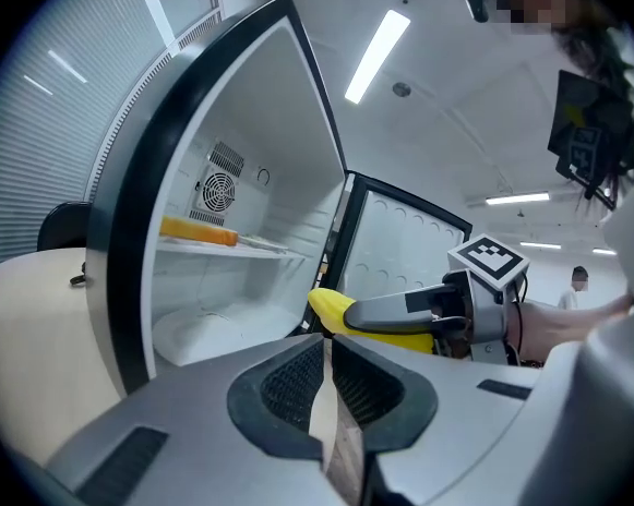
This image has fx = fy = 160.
How far are pixel column 243, row 288 and pixel column 397, row 181 from each other (inches)?
Answer: around 131.2 in
How far are pixel column 339, row 207 and pixel column 312, row 390 from each other (inches)?
Answer: around 15.3 in
How far are pixel column 359, row 274 and pixel column 418, row 131 from each other (inches)?
Answer: around 133.3 in
From the camera, how far is pixel column 397, row 181 (inches)?
Answer: around 111.9 in
Range to pixel column 312, row 390 (inches)?
Answer: around 3.5 in
Identify whichever of pixel column 418, row 131 and pixel column 359, row 274 lies farther from the camera.
Answer: pixel column 418, row 131
What's the depth to pixel column 339, row 207 (inches)?
Answer: around 16.2 in
